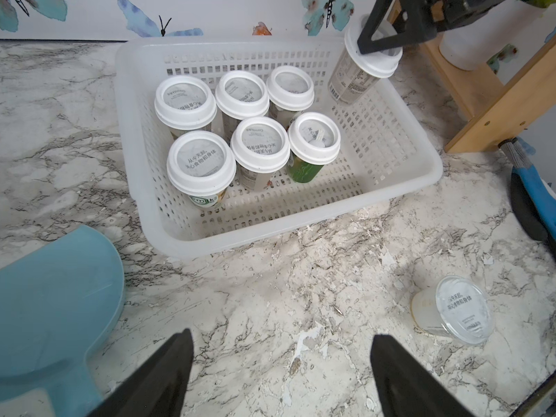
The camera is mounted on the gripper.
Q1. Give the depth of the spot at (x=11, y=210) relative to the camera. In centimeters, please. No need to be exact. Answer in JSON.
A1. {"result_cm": 27}

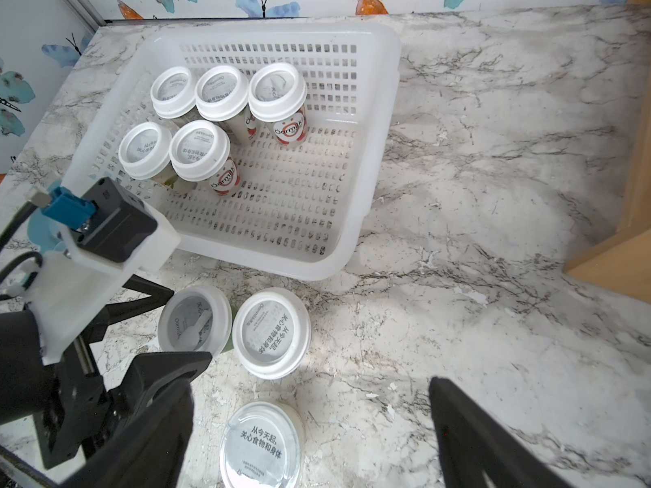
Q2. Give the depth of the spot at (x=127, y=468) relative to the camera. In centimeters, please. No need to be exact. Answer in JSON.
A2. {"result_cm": 6}

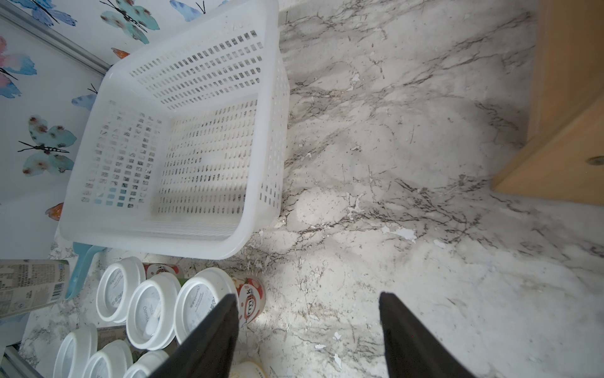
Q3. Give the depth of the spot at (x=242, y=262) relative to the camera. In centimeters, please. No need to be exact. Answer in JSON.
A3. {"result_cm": 28}

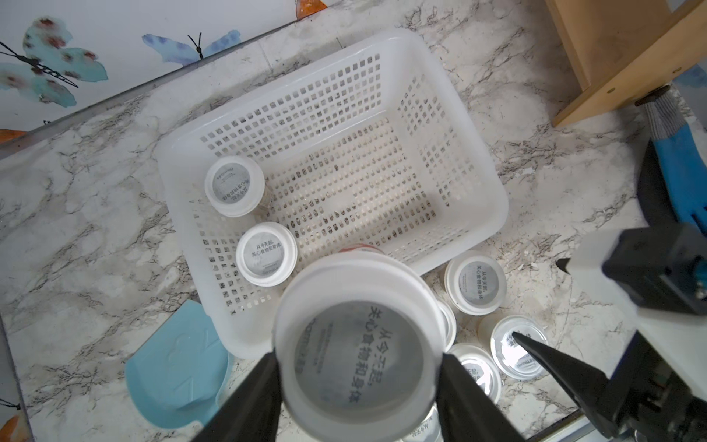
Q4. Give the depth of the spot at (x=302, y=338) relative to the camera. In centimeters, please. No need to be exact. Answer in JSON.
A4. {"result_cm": 9}

